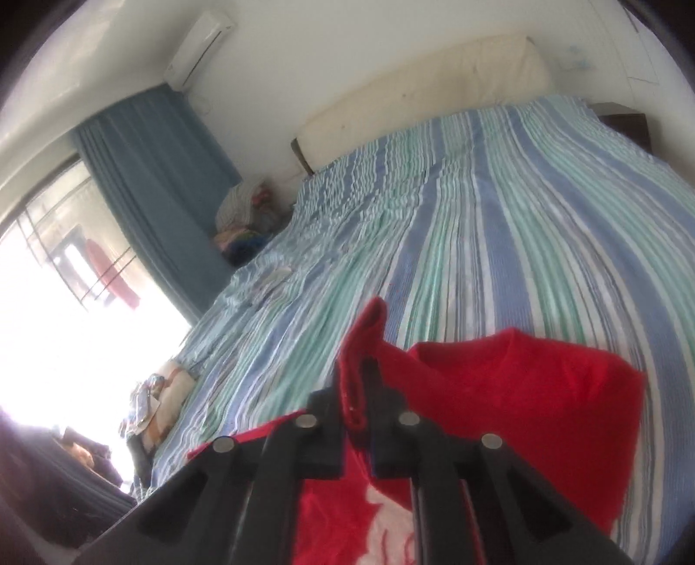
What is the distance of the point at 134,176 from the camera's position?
1342mm

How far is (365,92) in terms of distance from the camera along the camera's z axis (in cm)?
118.8

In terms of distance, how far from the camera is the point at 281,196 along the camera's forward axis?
2151 millimetres

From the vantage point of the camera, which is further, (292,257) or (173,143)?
(173,143)

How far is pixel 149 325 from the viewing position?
212.4 cm

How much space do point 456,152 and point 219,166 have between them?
203.8 centimetres

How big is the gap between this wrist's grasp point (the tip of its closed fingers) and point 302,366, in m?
0.369

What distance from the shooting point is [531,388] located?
8.46 inches

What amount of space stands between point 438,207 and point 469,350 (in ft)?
1.705

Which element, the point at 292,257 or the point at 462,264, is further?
the point at 292,257

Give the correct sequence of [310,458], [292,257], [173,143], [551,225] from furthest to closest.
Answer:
[173,143]
[292,257]
[551,225]
[310,458]

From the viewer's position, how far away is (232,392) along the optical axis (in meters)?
0.539

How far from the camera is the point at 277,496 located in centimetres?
4.8

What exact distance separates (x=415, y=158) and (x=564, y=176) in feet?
2.451

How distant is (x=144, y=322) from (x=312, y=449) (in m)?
2.998

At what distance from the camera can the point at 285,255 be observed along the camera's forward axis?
3.553 ft

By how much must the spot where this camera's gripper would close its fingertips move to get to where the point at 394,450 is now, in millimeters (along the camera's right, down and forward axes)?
(12, 6, -63)

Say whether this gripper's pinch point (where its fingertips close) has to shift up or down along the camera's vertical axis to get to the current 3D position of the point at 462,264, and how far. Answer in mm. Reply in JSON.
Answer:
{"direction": "up", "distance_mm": 98}

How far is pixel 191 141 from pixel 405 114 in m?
1.859

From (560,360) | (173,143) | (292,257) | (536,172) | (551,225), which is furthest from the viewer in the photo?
(173,143)

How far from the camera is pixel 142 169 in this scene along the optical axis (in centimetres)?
138.9

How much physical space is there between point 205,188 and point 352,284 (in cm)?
202.0

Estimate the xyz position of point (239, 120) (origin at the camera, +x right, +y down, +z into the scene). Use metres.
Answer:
(-0.911, -1.489, 1.722)

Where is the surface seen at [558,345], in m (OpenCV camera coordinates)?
(0.220, 0.048, 0.218)

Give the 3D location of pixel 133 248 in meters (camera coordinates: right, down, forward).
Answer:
(-1.541, -0.368, 1.427)

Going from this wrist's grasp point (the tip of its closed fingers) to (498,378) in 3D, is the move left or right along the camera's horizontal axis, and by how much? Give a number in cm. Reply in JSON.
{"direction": "right", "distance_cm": 15.9}

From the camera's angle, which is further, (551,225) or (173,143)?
(173,143)
